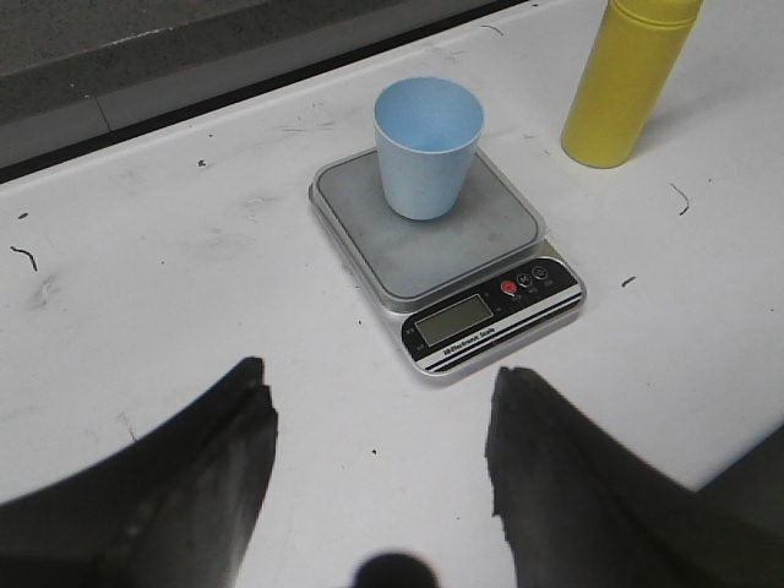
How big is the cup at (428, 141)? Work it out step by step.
Real size ≈ 9.9 cm
Endpoints: (428, 77), (428, 218)
Size in pixels = 218 - 77 = 141 px
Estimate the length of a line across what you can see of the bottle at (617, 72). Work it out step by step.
Real size ≈ 6.1 cm
Endpoints: (587, 61), (661, 89)
Size in pixels = √((661 - 587)² + (89 - 61)²) = 79 px
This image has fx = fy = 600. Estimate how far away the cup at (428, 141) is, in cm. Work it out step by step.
Distance from the camera = focal length × real size / size in pixels = 600 × 9.9 / 141 = 42.1 cm
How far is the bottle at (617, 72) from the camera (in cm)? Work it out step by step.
Distance from the camera = focal length × real size / size in pixels = 600 × 6.1 / 79 = 46.3 cm
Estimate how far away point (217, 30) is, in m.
0.51
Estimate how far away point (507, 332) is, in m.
0.42
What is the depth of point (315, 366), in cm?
42.3
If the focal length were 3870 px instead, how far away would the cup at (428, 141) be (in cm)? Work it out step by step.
Distance from the camera = focal length × real size / size in pixels = 3870 × 9.9 / 141 = 271.7 cm
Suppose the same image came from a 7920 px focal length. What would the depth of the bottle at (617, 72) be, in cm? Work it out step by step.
Distance from the camera = focal length × real size / size in pixels = 7920 × 6.1 / 79 = 611.5 cm
